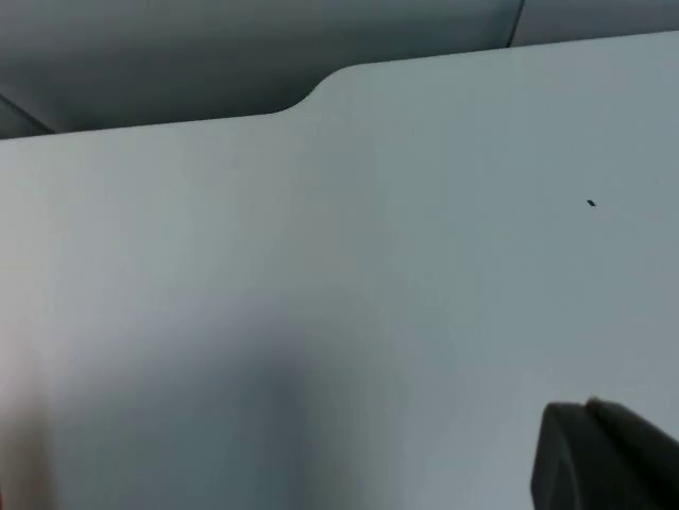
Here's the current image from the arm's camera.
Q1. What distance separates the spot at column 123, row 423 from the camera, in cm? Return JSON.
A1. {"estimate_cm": 43.4}

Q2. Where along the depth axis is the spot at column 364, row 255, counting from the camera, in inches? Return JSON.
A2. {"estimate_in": 17.3}

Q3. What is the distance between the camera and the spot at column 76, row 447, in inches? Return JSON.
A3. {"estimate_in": 17.1}

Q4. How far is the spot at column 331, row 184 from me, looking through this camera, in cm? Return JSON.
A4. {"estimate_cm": 45.2}

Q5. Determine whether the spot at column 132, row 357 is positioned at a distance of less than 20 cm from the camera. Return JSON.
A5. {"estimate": false}

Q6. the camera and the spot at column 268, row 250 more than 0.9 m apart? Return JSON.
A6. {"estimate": false}

